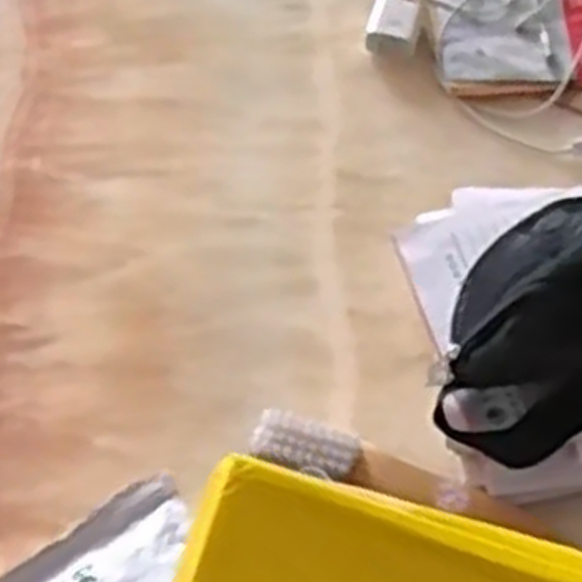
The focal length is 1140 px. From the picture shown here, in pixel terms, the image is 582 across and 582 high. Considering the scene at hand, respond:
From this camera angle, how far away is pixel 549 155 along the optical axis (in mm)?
909

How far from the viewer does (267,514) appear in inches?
14.12

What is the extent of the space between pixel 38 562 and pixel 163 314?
0.198 metres

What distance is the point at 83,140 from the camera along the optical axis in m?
0.921

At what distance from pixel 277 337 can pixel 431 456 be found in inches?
5.35

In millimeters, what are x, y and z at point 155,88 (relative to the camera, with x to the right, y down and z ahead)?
(-118, -176, 981)

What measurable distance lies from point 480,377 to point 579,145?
0.896 feet

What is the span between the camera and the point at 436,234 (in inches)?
32.43

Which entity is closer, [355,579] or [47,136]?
[355,579]

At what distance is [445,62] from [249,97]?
16.7cm

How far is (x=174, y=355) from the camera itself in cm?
81.2

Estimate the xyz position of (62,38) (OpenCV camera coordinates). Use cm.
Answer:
(-19.9, -21.9, 98.1)

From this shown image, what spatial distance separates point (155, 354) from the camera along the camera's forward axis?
81.7 cm

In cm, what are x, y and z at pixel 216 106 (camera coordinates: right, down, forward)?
(-6.4, -15.7, 96.0)

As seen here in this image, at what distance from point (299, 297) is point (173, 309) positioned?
0.092m

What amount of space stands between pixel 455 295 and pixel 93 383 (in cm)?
26.3

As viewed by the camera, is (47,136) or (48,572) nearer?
(48,572)

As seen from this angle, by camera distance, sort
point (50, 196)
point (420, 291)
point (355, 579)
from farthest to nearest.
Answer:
1. point (50, 196)
2. point (420, 291)
3. point (355, 579)

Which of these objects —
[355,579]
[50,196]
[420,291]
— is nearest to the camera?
[355,579]

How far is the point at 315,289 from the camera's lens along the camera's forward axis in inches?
33.27

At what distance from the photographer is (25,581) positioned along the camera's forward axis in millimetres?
721

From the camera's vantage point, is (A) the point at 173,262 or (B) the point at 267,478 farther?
(A) the point at 173,262

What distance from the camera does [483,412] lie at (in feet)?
2.446
